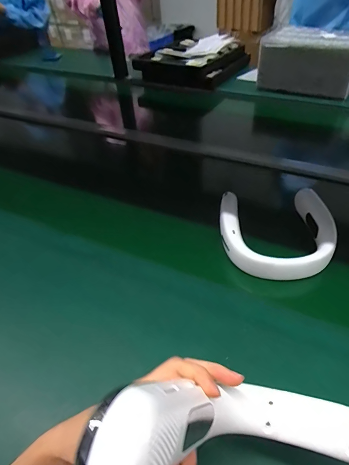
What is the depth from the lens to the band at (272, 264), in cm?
54.7
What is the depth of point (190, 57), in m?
1.253
